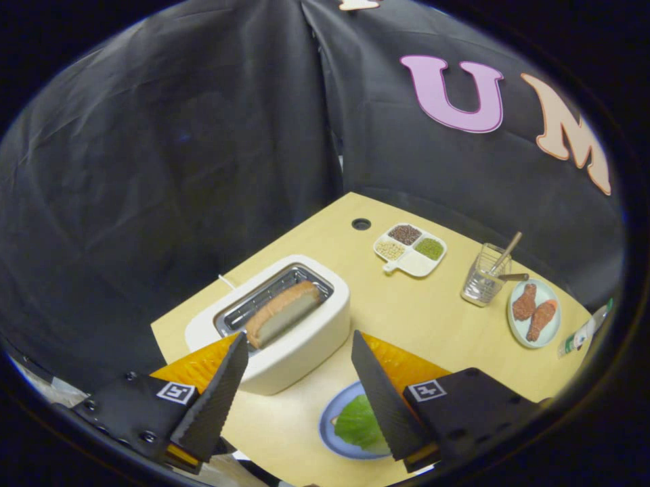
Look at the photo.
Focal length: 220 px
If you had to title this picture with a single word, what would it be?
Breakfast
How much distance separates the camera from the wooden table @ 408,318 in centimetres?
39.8 centimeters
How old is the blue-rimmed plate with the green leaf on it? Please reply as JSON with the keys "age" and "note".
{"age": null, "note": "The plate's age can't be told from a photo."}
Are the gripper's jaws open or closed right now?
The gripper is open, with a clear gap between its two jaws.
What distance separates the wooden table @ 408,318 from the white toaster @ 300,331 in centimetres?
26.8 centimeters
